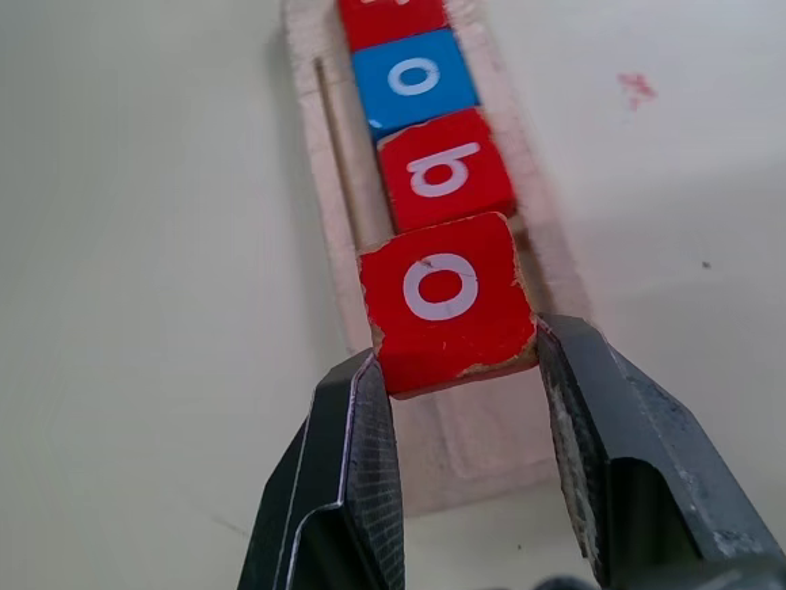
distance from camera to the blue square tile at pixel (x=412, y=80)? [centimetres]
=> Approximately 14.9 centimetres.
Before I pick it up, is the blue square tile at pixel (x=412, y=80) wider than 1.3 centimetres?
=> yes
